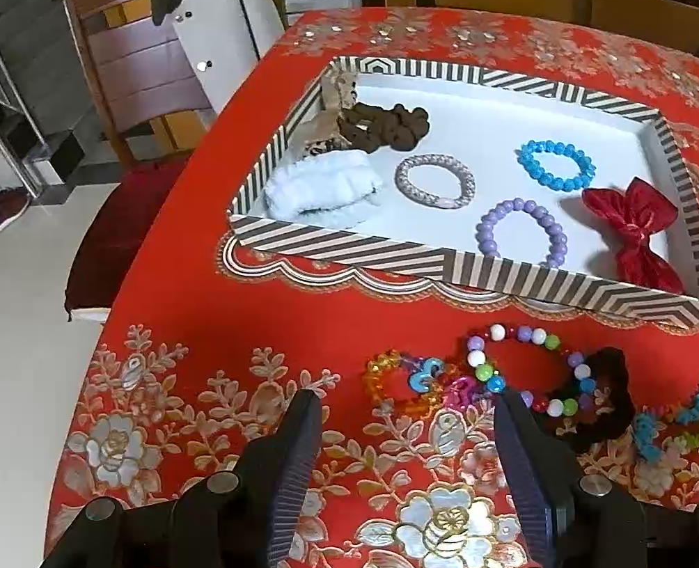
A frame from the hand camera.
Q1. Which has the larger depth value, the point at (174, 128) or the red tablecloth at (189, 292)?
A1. The point at (174, 128).

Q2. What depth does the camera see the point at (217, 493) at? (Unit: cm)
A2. 7.5 centimetres.

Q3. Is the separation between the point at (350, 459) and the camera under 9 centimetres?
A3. No.

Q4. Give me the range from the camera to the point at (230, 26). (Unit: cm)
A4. 72.4 centimetres.

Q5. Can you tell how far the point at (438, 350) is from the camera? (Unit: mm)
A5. 244 millimetres.

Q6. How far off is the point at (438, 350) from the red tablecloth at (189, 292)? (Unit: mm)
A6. 175 millimetres.

